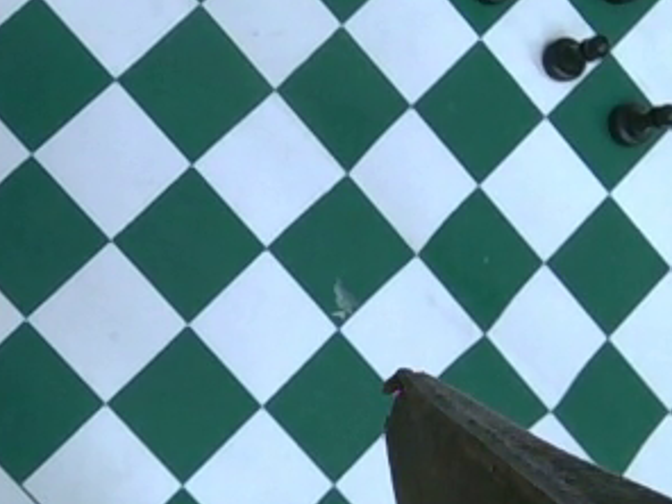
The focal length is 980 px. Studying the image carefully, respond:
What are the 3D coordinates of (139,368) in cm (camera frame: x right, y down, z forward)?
(-6.3, 3.7, 30.9)

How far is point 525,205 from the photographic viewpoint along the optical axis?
371 millimetres

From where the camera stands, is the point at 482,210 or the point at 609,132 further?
the point at 609,132

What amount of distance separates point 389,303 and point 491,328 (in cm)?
3.9

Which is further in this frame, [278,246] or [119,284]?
[278,246]

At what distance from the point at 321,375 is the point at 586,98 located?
0.14 m

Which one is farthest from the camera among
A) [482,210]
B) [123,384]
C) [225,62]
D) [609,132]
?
[609,132]

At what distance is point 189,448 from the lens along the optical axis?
31.5 cm

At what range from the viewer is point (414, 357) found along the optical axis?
1.145 feet

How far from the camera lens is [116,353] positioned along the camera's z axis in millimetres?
307

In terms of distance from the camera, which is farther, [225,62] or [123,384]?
[225,62]

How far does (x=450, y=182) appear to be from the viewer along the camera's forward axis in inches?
14.13

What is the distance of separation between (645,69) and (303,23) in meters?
0.14

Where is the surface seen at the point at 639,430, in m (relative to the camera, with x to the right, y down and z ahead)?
(0.106, 0.065, 0.384)

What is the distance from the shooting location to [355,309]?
34.1cm

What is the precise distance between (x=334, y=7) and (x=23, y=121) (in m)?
0.12

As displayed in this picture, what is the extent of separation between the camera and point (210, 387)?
319mm

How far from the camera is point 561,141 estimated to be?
1.241 feet

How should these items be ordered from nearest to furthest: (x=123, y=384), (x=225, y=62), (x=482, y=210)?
1. (x=123, y=384)
2. (x=225, y=62)
3. (x=482, y=210)

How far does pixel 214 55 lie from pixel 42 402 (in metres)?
0.13

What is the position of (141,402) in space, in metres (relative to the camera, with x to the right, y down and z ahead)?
(-0.062, 0.048, 0.309)

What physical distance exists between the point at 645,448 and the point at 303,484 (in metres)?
0.13

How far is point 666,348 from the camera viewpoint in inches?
15.40
